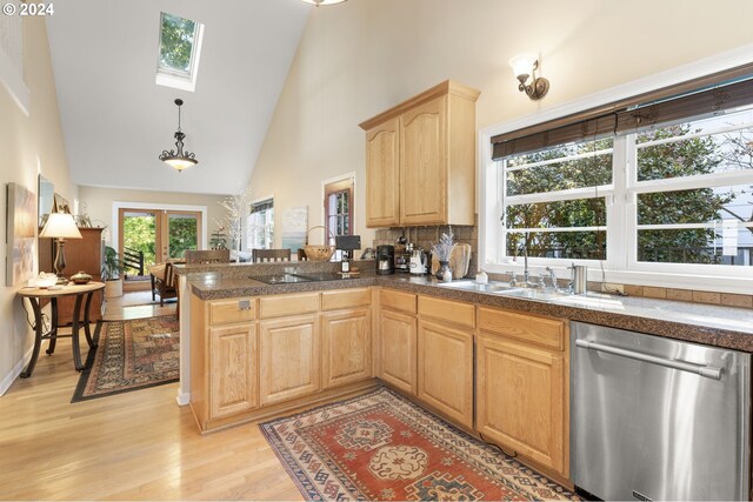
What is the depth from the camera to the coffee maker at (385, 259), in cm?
338.7
